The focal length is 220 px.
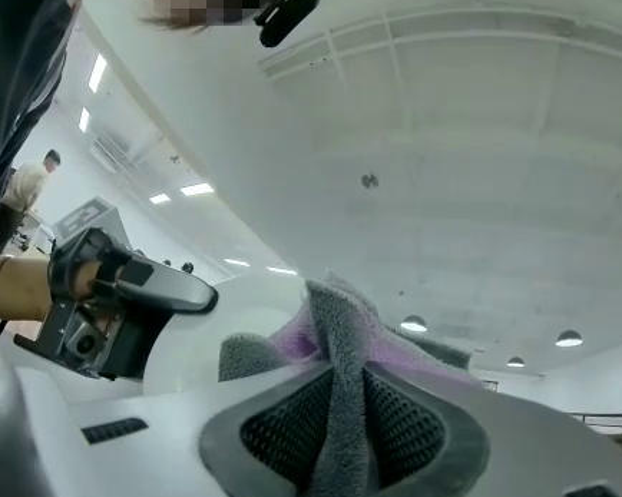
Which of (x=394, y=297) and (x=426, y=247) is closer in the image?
(x=426, y=247)

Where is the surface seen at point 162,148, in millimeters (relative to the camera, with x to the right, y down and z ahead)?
(-3300, -2176, 4233)

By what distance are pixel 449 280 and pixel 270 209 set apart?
13.206 feet

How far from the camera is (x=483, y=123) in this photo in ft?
5.685

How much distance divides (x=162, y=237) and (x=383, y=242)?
6.439m

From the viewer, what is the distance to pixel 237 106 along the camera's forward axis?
2.021m

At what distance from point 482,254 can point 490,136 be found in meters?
2.317

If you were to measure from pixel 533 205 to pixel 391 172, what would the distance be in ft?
6.964

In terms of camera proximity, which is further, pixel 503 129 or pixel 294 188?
pixel 294 188

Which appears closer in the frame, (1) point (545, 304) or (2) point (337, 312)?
(2) point (337, 312)

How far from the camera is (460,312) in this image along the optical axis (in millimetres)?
4918

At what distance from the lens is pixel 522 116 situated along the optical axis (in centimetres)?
140.9

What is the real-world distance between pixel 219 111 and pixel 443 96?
7.386 feet

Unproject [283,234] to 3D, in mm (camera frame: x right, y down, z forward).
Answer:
(-391, -200, 3059)

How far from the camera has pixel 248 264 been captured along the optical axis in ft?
23.727

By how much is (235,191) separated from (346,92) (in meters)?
1.640

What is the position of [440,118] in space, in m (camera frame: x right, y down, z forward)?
(1.383, -1.492, 1.953)

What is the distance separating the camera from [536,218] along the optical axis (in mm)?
2140

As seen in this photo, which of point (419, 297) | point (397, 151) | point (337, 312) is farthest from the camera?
point (419, 297)

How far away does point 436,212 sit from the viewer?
307.5 centimetres

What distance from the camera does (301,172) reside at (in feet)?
9.796

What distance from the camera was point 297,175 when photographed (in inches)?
115.69

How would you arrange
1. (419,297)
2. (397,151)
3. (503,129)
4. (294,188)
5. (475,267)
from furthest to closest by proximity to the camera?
(419,297) > (475,267) > (294,188) > (397,151) > (503,129)
